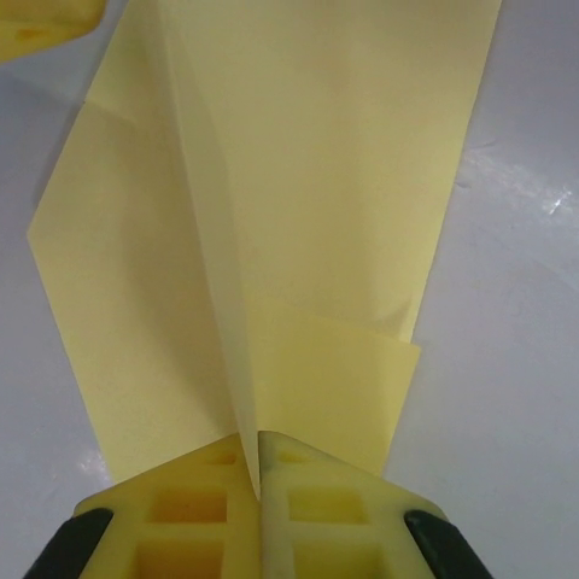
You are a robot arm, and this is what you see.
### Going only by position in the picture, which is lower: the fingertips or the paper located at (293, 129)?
the fingertips

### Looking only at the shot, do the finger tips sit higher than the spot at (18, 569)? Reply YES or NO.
YES

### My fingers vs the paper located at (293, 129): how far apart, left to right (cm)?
right by 0.8 cm

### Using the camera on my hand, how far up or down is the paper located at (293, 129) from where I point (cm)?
up by 5.5 cm

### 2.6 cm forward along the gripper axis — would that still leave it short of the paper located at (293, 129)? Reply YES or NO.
YES

